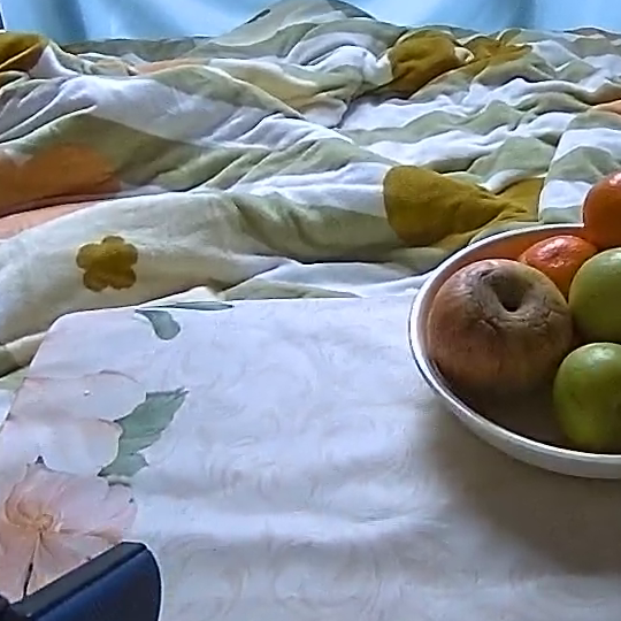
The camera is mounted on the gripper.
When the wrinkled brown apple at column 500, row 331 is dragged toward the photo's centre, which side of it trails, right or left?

right

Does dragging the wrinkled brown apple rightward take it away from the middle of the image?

yes

